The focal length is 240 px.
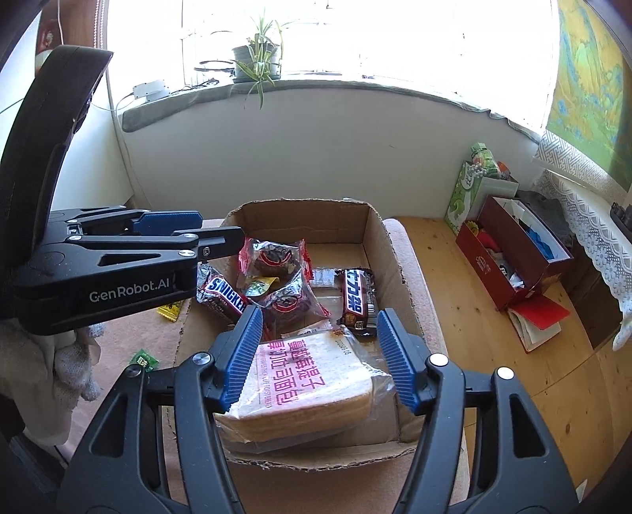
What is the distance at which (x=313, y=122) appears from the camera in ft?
1.996

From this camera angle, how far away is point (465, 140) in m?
0.618

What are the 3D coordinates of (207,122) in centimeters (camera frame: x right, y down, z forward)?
(-31.7, -36.3, 58.1)

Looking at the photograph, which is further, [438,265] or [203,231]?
[438,265]

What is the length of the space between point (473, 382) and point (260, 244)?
9.01 inches

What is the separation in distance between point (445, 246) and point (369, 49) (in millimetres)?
1119

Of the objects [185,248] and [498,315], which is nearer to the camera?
[185,248]

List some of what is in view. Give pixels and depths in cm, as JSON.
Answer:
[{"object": "cardboard box", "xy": [379, 237], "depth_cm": 25.6}, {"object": "red box", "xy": [510, 253], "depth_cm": 53.0}, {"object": "bagged bread loaf", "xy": [308, 380], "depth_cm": 12.7}, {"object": "wooden floor", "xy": [474, 301], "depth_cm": 54.7}]

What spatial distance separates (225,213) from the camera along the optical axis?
78.6 cm

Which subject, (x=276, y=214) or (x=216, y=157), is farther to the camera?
(x=216, y=157)

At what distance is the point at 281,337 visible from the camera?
20.2cm

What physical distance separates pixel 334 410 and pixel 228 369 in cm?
8.2

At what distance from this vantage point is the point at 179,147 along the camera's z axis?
618 mm

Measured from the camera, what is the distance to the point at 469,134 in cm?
60.3

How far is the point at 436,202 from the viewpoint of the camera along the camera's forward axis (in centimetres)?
78.6

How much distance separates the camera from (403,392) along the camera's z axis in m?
0.073

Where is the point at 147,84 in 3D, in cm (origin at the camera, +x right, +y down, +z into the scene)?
(-56.1, -54.4, 51.1)

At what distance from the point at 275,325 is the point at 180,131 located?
681 mm
